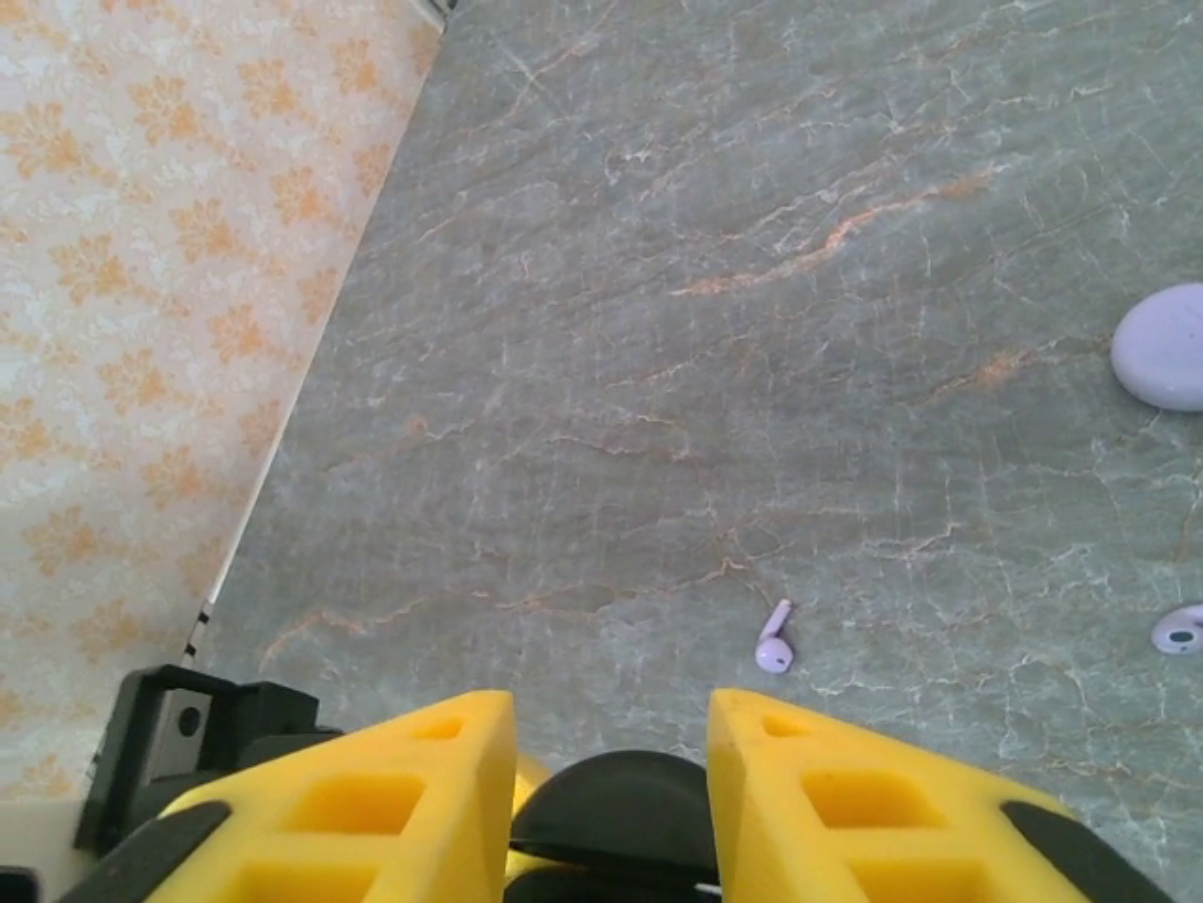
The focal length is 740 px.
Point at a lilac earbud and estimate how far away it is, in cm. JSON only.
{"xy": [775, 657], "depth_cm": 33.2}
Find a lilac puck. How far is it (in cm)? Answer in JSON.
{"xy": [1158, 337], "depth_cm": 27.5}
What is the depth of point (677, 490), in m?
0.40
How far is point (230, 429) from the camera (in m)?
0.69
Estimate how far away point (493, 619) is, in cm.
44.2
